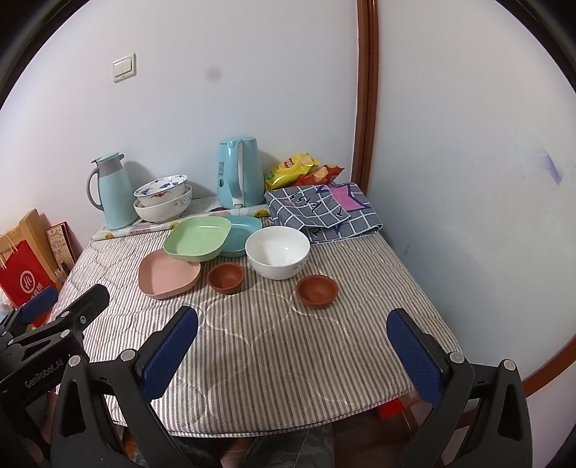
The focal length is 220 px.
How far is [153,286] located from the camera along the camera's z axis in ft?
1.287

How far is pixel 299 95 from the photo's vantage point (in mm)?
600

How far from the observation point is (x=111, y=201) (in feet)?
1.655

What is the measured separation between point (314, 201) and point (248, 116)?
35.8cm

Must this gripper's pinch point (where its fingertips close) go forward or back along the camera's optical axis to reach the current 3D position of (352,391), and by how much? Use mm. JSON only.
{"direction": "forward", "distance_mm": 127}

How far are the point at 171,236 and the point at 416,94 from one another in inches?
27.94

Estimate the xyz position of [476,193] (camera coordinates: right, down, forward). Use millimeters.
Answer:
(376, -107, 329)

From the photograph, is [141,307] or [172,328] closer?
[172,328]

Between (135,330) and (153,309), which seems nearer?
(135,330)

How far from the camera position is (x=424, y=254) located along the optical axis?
1.751 ft

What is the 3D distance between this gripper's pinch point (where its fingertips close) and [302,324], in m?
0.238

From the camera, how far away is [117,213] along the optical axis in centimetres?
53.4

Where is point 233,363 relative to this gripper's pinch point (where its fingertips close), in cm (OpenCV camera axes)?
(-8.9, 14.0, 15.9)

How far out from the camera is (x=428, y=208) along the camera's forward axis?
0.492 meters

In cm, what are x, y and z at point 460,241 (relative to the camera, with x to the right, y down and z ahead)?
(37.9, -0.9, 39.8)

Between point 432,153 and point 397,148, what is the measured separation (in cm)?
15.4

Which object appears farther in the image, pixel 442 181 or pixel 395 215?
pixel 395 215

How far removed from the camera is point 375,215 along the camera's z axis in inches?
21.47

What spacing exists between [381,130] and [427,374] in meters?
0.752

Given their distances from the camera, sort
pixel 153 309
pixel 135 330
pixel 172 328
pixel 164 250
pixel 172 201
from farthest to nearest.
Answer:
1. pixel 172 201
2. pixel 164 250
3. pixel 153 309
4. pixel 135 330
5. pixel 172 328

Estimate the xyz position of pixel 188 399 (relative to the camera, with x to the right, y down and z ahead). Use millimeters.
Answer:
(-149, 218, 232)

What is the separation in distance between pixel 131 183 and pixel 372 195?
0.891m

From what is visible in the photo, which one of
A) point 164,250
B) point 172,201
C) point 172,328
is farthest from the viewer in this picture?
point 172,201

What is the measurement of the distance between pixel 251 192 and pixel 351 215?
11.09 inches

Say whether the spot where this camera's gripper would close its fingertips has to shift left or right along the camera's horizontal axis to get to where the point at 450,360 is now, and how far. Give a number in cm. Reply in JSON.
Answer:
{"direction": "right", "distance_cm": 6.0}

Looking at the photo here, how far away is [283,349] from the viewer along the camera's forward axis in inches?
12.29

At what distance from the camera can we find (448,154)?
15.03 inches
